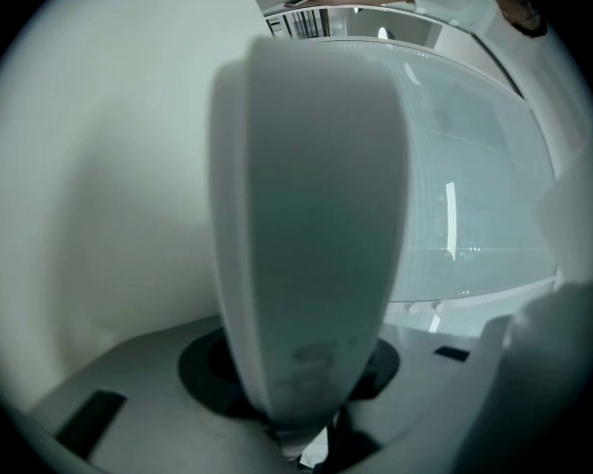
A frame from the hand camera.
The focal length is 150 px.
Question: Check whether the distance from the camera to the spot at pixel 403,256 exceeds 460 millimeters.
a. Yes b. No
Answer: b

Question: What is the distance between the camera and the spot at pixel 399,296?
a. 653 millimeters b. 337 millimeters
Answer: b

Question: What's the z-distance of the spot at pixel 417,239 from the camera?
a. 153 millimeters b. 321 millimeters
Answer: b

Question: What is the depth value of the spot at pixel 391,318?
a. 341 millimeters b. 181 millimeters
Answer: a

